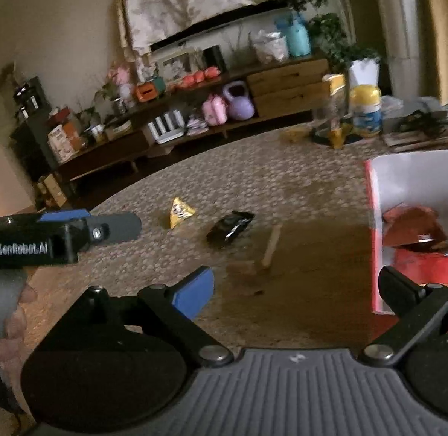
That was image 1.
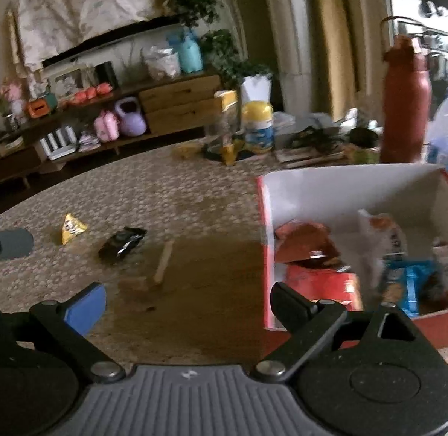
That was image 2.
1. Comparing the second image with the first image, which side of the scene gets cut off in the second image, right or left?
left
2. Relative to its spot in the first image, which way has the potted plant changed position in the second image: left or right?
left
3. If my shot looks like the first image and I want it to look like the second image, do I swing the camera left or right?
right
